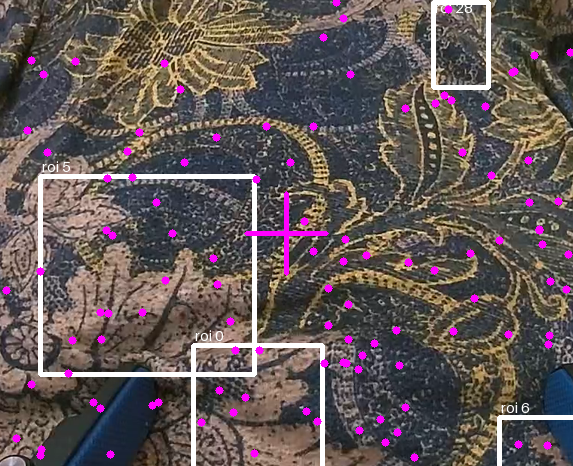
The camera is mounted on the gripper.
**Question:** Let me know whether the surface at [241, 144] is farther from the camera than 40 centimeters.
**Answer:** No

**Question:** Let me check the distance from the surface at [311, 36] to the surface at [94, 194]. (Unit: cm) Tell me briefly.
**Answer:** Approximately 10.7 centimeters.

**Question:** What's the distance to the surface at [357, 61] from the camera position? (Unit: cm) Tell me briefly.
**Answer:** 17.3 centimeters, roughly.

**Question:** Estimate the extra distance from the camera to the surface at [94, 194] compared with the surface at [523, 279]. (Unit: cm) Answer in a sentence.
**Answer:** Depth difference is 2.6 centimeters.

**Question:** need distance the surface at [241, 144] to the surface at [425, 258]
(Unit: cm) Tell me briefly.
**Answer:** Straight line: 7.2 centimeters.

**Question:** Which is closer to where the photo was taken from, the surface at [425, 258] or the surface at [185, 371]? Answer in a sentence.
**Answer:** It looks like the surface at [185, 371] is nearer.

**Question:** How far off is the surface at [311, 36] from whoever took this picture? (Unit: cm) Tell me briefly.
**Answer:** About 17.8 centimeters.

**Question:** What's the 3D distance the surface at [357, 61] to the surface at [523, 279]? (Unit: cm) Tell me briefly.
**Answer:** Close to 10.8 centimeters.

